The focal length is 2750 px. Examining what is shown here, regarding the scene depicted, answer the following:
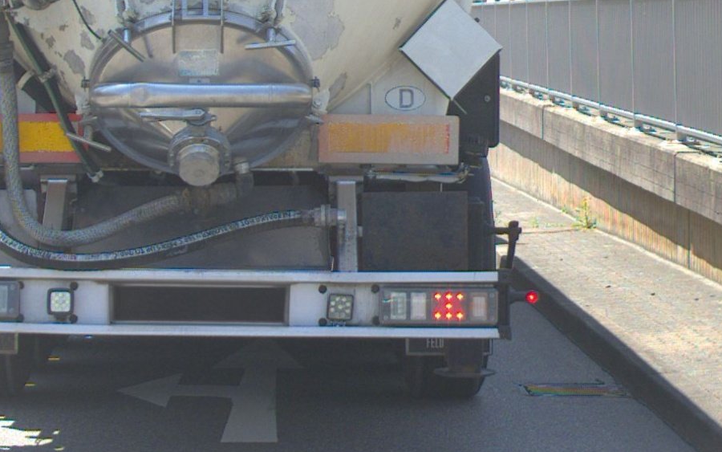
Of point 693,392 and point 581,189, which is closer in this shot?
point 693,392

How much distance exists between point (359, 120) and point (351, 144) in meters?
0.16

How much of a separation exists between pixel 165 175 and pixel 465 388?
1.43m

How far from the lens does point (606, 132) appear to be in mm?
24864

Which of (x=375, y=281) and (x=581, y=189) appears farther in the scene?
(x=581, y=189)

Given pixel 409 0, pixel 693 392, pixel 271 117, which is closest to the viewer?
pixel 271 117

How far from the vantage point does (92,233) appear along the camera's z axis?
10773 mm

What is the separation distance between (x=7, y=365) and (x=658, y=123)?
12807mm

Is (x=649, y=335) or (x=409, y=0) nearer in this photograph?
(x=409, y=0)

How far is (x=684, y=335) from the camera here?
14.7m

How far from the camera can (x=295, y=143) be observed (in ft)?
34.4

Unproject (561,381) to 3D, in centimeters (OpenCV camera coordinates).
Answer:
(102, 78, 1394)

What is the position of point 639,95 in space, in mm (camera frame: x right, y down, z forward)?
(2405, -1114, 23675)

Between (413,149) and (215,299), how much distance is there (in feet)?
3.52

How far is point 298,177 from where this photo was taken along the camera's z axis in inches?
426

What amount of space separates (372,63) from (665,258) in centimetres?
1031

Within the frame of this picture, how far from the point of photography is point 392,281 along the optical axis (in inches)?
410

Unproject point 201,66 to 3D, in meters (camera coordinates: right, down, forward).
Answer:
(-0.58, -0.58, 10.07)

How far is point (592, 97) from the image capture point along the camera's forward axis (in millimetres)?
27279

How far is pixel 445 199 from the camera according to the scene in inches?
423

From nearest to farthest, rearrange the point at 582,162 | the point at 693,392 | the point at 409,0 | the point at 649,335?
the point at 409,0
the point at 693,392
the point at 649,335
the point at 582,162

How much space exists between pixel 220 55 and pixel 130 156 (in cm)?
83

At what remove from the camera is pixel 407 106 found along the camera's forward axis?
35.8ft
